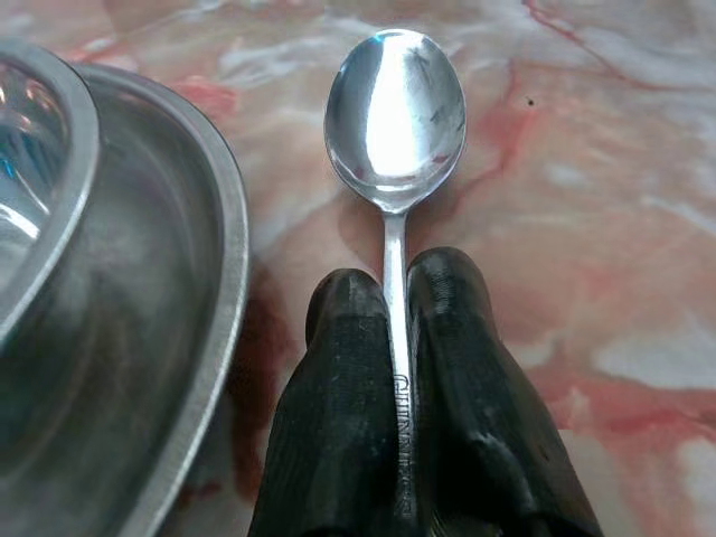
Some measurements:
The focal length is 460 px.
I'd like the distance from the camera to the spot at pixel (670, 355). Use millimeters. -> 109 millimeters
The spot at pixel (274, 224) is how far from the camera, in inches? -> 6 inches
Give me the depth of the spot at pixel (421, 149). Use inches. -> 5 inches
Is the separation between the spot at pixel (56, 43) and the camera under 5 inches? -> No
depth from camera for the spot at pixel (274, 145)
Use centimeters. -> 16 centimeters
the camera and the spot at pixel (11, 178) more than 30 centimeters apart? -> No
